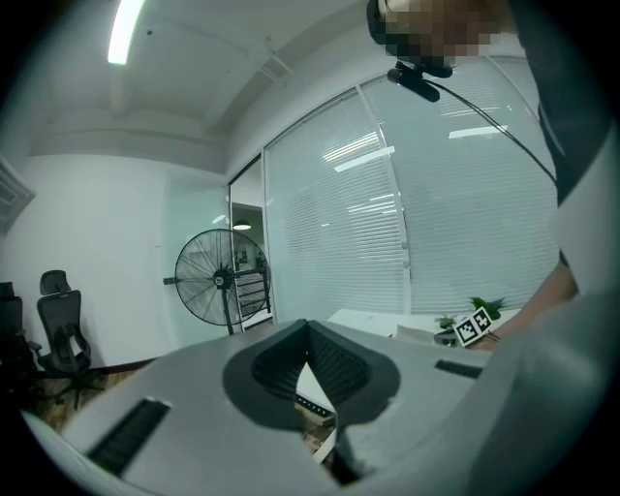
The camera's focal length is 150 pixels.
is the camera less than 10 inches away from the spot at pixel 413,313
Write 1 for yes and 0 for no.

0

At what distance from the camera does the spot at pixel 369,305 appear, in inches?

About 31.5 inches from the camera.

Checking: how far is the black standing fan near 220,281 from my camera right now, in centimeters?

About 95.7 centimeters.

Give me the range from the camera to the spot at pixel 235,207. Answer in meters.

2.038 meters, roughly.

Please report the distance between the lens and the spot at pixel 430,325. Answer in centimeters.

The spot at pixel 430,325 sits about 49.8 centimeters away.

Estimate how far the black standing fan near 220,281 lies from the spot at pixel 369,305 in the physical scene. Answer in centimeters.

I get 102.3 centimeters.

